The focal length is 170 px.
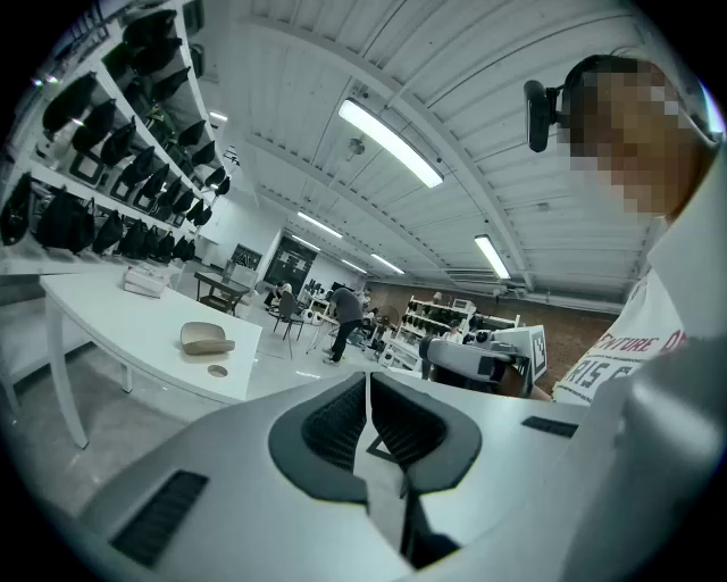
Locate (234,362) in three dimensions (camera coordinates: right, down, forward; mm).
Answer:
(-406, 231, 437)

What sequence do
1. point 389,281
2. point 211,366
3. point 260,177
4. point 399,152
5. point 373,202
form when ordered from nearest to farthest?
point 211,366, point 399,152, point 373,202, point 260,177, point 389,281

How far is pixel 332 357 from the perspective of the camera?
2.61 meters

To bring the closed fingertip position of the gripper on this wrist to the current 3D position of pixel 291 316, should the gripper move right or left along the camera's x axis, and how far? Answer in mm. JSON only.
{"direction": "left", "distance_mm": 1195}

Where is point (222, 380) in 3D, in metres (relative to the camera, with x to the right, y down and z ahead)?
(-0.370, 0.240, 0.338)

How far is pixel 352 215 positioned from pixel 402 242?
4.226 feet

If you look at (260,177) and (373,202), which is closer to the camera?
(373,202)

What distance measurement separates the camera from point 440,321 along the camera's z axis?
12.324ft

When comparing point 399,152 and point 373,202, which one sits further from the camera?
point 373,202

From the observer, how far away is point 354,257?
4662 mm

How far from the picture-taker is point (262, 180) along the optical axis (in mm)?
3319

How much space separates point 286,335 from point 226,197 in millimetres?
4422

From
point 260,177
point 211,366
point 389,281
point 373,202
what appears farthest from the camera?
point 389,281

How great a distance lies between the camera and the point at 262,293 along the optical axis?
4347 mm

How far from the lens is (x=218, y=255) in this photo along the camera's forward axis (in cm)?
391.5

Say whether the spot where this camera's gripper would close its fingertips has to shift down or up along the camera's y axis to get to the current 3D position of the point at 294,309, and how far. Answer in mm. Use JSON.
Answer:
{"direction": "down", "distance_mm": 298}

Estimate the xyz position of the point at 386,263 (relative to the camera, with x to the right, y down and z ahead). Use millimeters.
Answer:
(590, -662, 4477)

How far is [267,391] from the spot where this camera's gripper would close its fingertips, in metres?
1.79

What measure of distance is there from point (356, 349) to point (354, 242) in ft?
8.88

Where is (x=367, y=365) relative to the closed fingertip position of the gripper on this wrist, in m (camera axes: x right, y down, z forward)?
(0.052, 1.476, 3.107)

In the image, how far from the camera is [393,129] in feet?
3.79

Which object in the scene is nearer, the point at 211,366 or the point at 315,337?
the point at 211,366

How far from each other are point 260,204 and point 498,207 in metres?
5.34

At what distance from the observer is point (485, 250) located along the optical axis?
2.11 metres

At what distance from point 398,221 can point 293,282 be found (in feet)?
10.14

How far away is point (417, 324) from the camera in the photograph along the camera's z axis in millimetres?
4161

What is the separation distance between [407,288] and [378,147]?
12.069 feet
